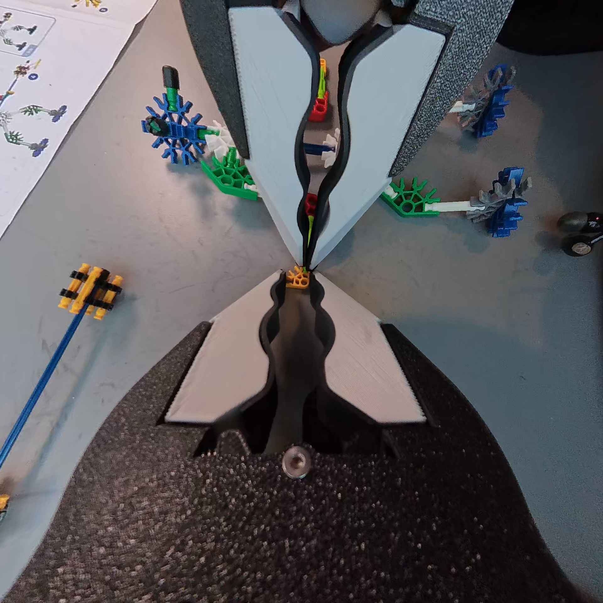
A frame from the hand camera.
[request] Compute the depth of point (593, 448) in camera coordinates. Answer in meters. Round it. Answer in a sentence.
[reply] Seen from the camera, point (593, 448) lies at a depth of 0.13 m.
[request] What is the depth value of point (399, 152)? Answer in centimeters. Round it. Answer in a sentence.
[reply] From where the picture was taken, point (399, 152) is about 10 cm away.
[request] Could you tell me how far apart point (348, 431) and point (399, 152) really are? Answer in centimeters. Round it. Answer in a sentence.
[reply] The distance separating point (348, 431) and point (399, 152) is roughly 10 cm.
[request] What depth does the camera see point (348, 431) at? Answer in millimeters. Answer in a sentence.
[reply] In this image, the depth of point (348, 431) is roughly 71 mm.
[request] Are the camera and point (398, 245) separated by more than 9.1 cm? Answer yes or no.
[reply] yes
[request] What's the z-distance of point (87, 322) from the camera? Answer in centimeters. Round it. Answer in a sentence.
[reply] Point (87, 322) has a depth from the camera of 15 cm.
